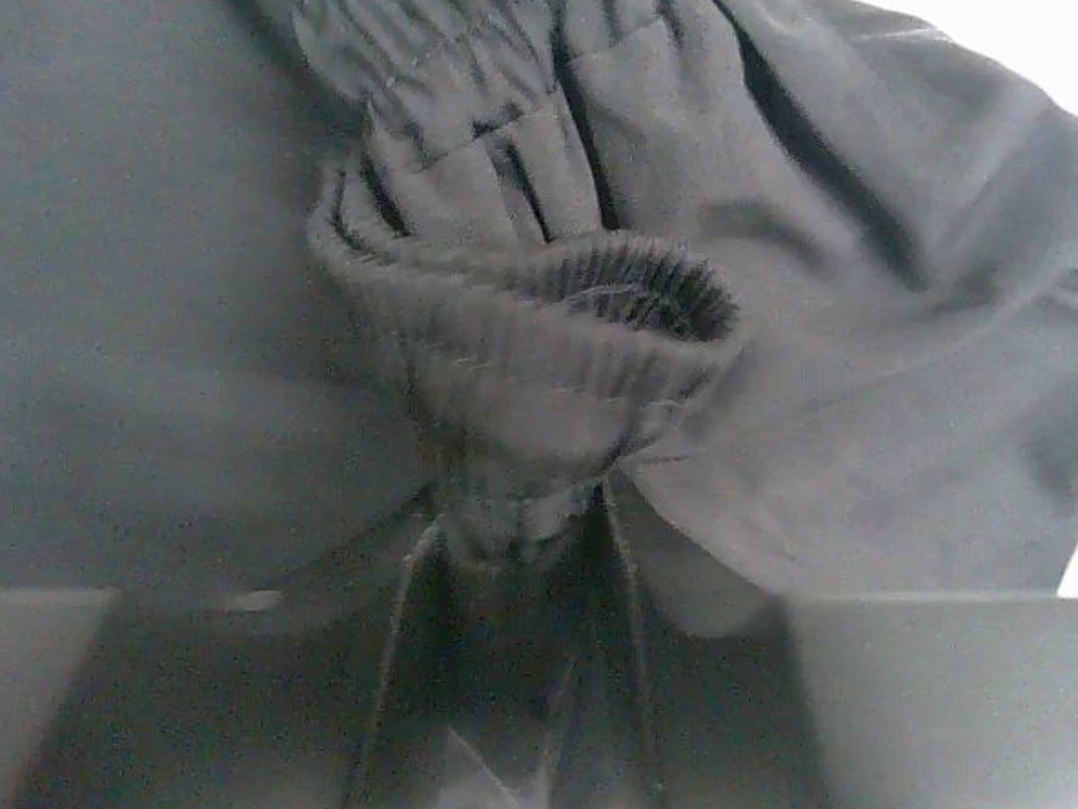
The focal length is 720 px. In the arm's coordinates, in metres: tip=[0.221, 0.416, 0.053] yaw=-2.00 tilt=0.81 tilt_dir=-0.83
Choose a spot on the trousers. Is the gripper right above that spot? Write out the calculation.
Trousers: pixel (856, 365)
Spot straight below the gripper: (534, 472)
Gap right in the picture ≈ 0.106 m
Gap up in the picture ≈ 0.016 m
Picture right, in the arm's axes = (cos(yaw), sin(yaw)) = (cos(-2.00), sin(-2.00)) = (-0.416, -0.909)
Picture up, in the arm's axes = (-sin(yaw), cos(yaw)) = (0.909, -0.416)
Move = gap right × picture right + gap up × picture up = 0.106 × (-0.416, -0.909) + 0.016 × (0.909, -0.416) = (-0.030, -0.103) m
Goal = tip + move = (0.221, 0.416) + (-0.030, -0.103) = (0.191, 0.313) m
Length of the move = √((-0.030)² + (-0.103)²) = 0.107 m
Lined up (within 0.02 m)? 0.107 ≥ 0.02, so no
